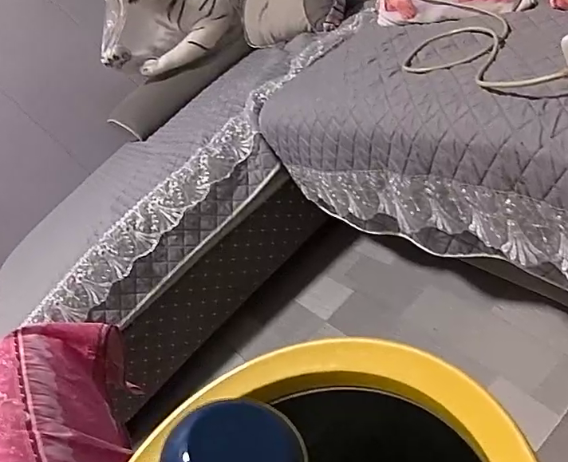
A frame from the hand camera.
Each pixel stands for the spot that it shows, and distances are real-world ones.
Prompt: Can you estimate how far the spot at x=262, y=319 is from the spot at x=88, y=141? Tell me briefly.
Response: Roughly 3.8ft in a straight line.

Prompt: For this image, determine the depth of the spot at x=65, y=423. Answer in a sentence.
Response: It's 1.6ft away.

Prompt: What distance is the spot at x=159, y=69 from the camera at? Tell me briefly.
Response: 5.7ft from the camera.

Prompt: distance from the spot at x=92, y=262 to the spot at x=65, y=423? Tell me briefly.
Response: roughly 2.0ft

